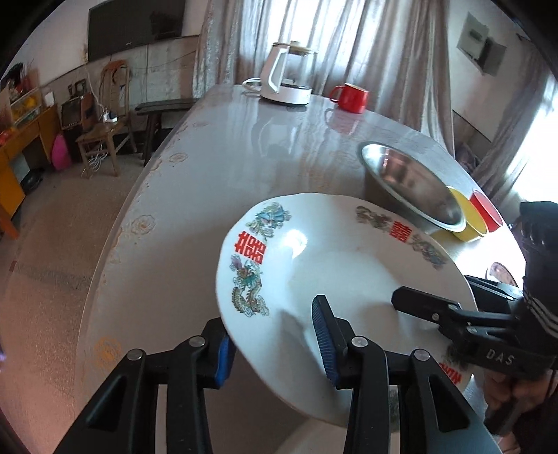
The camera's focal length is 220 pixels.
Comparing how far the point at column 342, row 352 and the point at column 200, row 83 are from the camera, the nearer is the point at column 342, row 352.
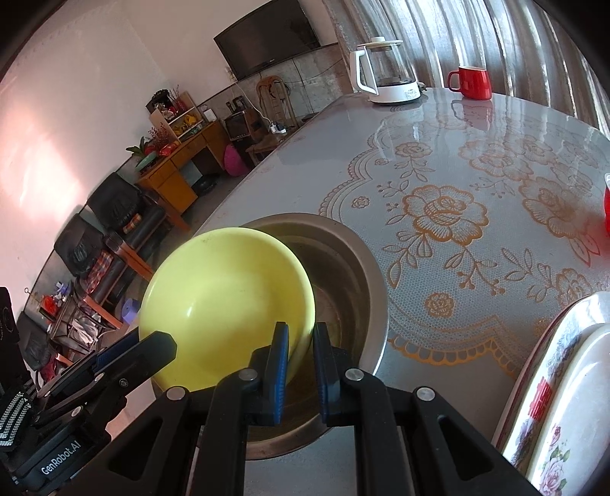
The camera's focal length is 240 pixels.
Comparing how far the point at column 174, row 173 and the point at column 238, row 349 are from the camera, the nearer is the point at column 238, row 349.
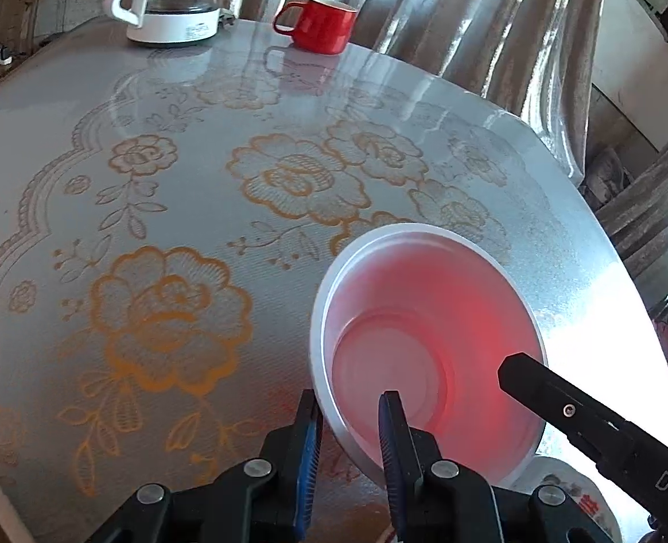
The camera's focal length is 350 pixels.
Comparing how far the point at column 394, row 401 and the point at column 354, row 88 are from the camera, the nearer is the point at column 394, row 401.
